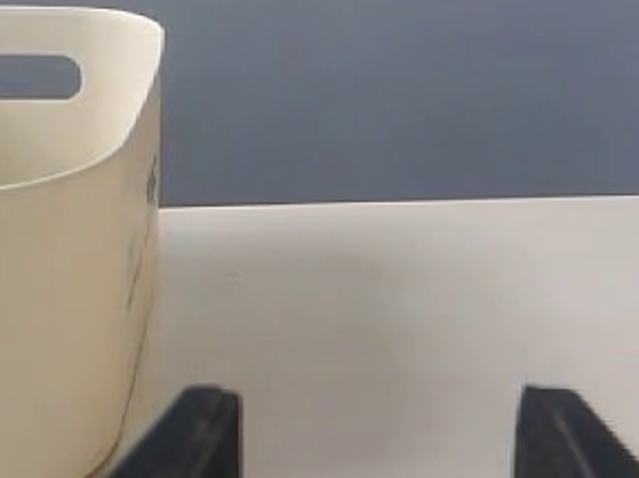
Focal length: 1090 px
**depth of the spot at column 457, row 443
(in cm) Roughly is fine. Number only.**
49

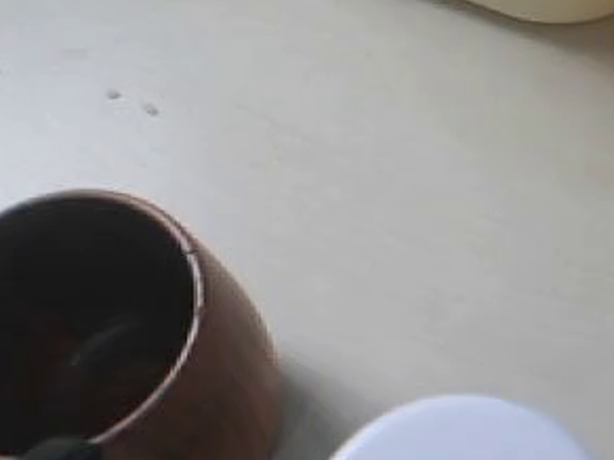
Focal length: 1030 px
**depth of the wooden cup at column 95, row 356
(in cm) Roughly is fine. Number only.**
28

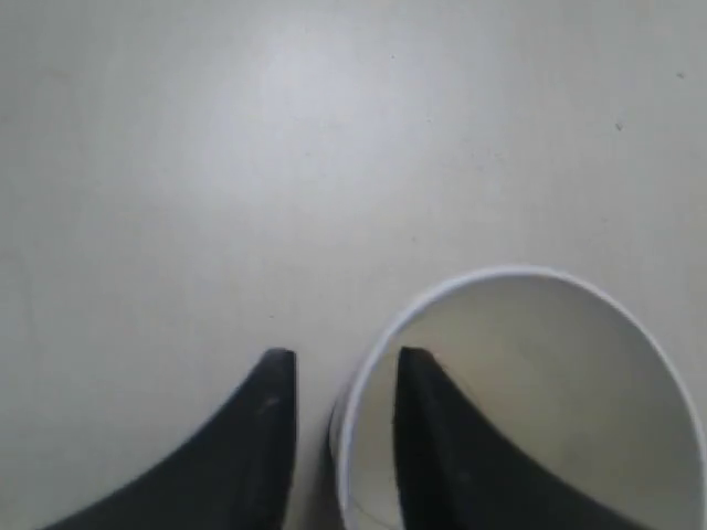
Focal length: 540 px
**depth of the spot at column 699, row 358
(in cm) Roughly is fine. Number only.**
23

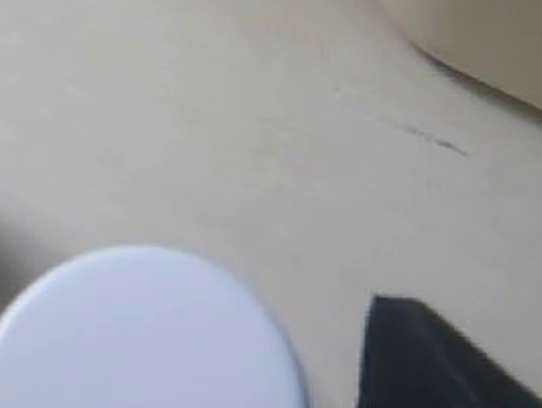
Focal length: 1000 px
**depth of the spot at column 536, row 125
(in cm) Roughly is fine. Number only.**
31

